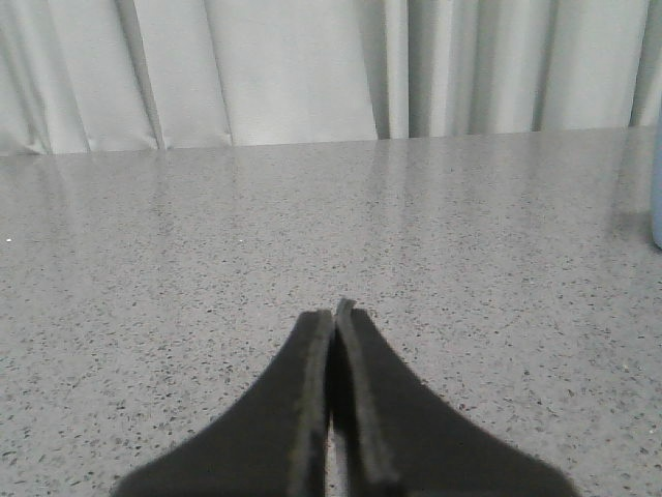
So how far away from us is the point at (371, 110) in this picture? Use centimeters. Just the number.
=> 67.8
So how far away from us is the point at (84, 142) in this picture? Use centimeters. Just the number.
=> 66.1
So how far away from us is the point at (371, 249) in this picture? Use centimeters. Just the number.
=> 36.8
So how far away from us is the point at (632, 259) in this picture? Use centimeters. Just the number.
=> 34.3
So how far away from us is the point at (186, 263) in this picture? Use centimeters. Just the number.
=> 35.6
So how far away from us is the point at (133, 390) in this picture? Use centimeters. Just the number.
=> 23.6
